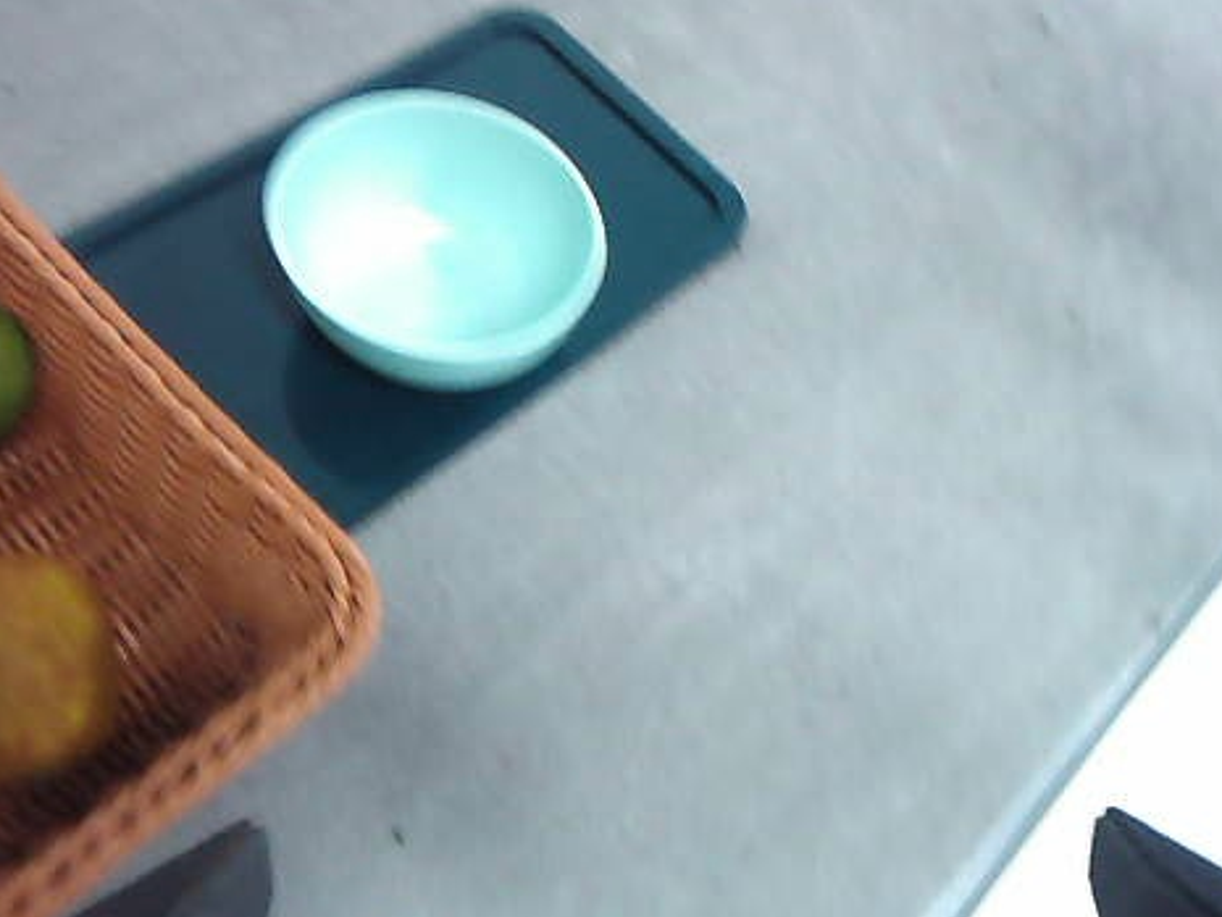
(1) hey which is further back, the bowl seen at x=434, y=229 or the wicker basket seen at x=240, y=597
a) the wicker basket
b) the bowl
Solution: b)
(2) From this photo, how wide is the bowl seen at x=434, y=229?
a) 12 cm
b) 9 cm
c) 6 cm
d) 4 cm
Solution: a)
(3) Along the viewing direction, how far away is the dark green tray seen at x=182, y=256?
a) 48 cm
b) 104 cm
Solution: a)
